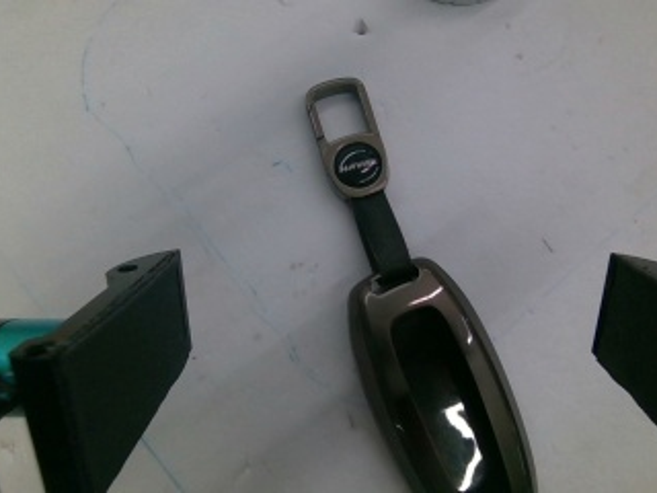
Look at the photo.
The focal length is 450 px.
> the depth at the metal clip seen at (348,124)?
approximately 15.6 centimeters
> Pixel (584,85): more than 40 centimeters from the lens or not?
no
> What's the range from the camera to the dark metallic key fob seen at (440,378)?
approximately 12.9 centimeters
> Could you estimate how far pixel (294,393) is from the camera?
approximately 14.4 centimeters
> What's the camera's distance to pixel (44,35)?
approximately 15.9 centimeters
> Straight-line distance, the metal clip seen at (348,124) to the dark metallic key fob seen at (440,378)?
approximately 9.0 centimeters
